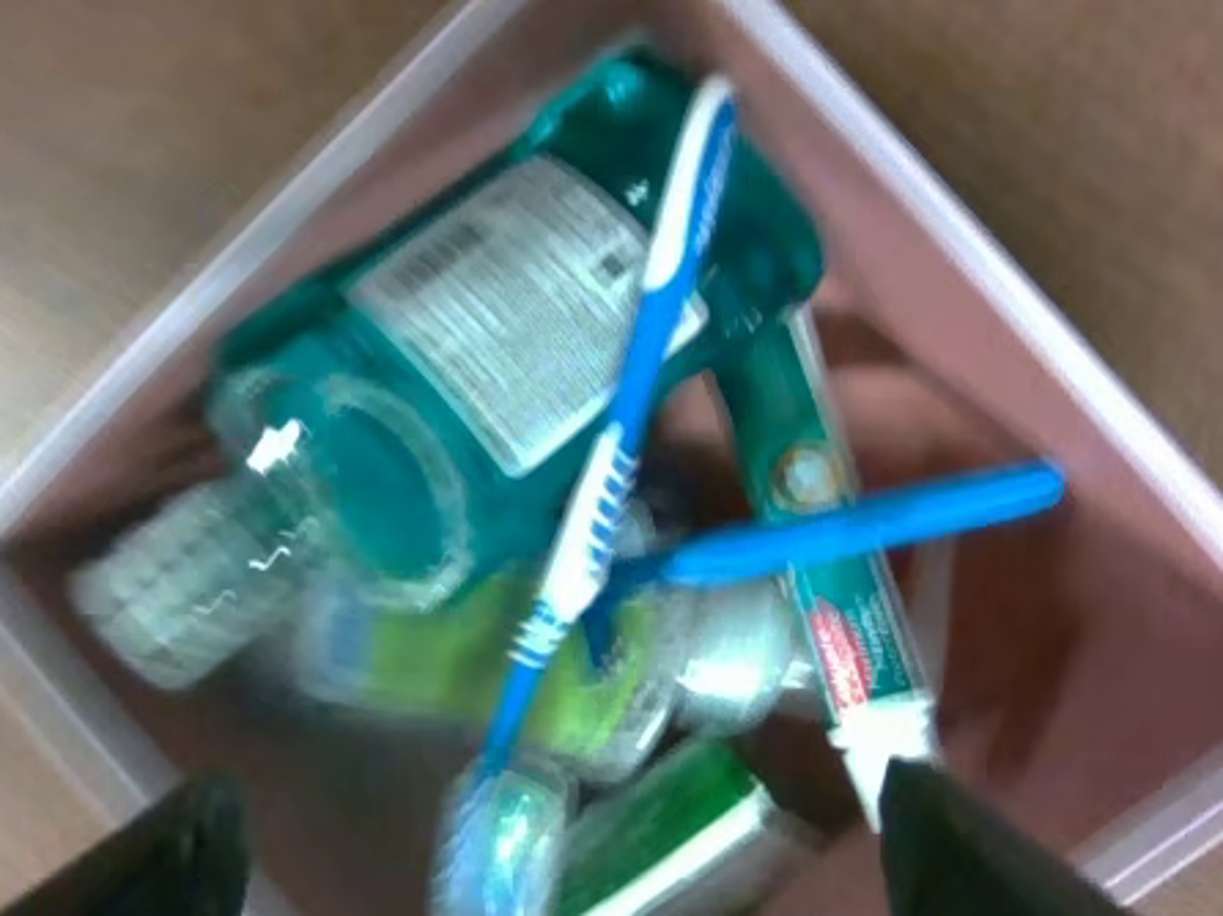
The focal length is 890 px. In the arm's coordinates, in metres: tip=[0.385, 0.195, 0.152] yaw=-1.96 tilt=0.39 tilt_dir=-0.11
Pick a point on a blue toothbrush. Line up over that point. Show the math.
Blue toothbrush: at (577, 574)
Spot straight below the gripper: (595, 620)
Offset right in the picture ≈ -0.003 m
Offset up in the picture ≈ 0.013 m
Picture right, in the arm's axes = (cos(yaw), sin(yaw)) = (cos(-1.96), sin(-1.96)) = (-0.379, -0.925)
Picture up, in the arm's axes = (-sin(yaw), cos(yaw)) = (0.925, -0.379)
Move = offset right · picture right + offset up · picture up = -0.003 · (-0.379, -0.925) + 0.013 · (0.925, -0.379) = (0.013, -0.002) m
Goal = tip + move = (0.385, 0.195) + (0.013, -0.002) = (0.398, 0.193) m
Distance to move = √(0.013² + (-0.002)²) = 0.013 m
Lined up before moving (within 0.02 m)? 0.013 < 0.02, so yes
